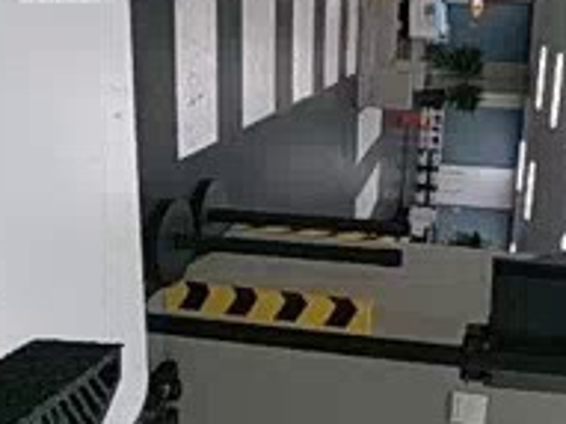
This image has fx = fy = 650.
**Next, the distance between the surface at x=511, y=223 and the surface at x=4, y=277. Measure in metres. No need to be exact. Leave out the unit.**
14.8

**Give me the depth of the surface at x=247, y=176. Measure in metres. No need to be exact. Leave out the unit.**
3.4

**Tell me how far into the scene the surface at x=511, y=223 sits, measured from the camera. Measure in metres. No need to be exact. Leave out the unit.**
14.3

**The surface at x=514, y=34 is how far from the camera in metres? No need to be exact. Leave out the unit.**
13.2

**The surface at x=297, y=360: more than 4 m from the lens or not? Return a boolean.**
False

